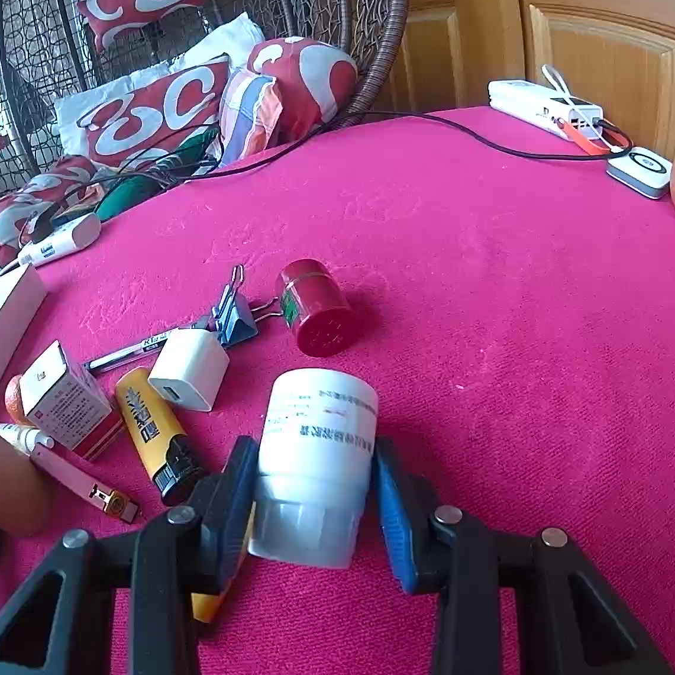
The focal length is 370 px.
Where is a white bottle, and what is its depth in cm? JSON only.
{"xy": [316, 451], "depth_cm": 9.9}
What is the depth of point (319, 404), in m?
0.11
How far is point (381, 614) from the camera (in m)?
0.09
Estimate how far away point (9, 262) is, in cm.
40.2
